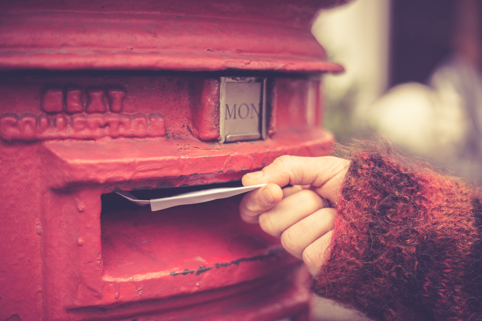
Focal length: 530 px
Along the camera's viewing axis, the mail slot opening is 56 centimeters out.
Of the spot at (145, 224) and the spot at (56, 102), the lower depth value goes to the spot at (56, 102).
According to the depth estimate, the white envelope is 50 centimeters from the camera.
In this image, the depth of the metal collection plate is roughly 55 centimeters.
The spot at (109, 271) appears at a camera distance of 50 centimeters.
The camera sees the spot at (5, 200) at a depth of 48 centimeters.
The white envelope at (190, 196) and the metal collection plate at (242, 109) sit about 11 centimeters from each other.
